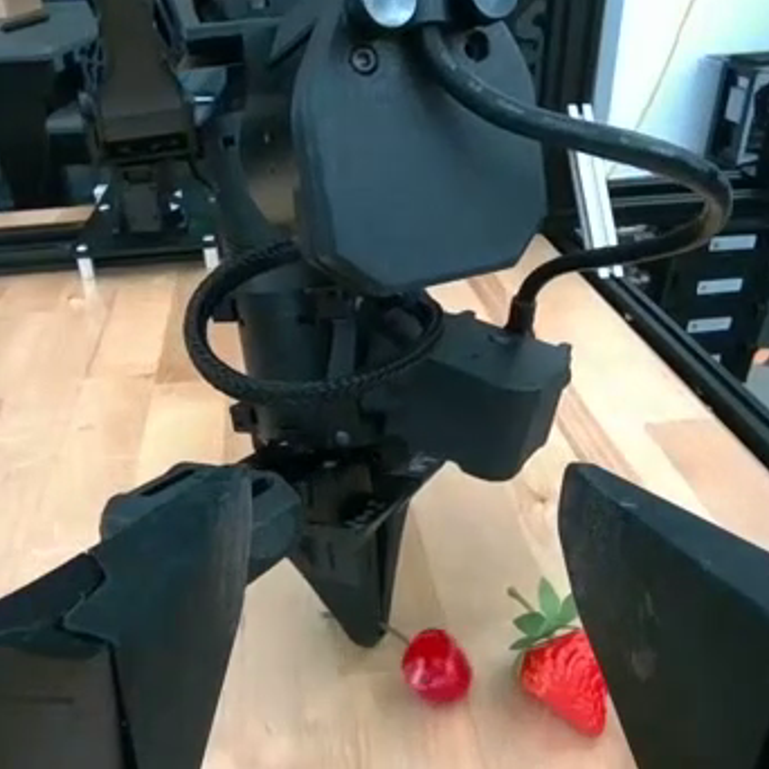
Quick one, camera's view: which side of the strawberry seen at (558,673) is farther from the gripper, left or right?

right

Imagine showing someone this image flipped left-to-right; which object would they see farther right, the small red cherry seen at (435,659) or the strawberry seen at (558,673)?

the small red cherry

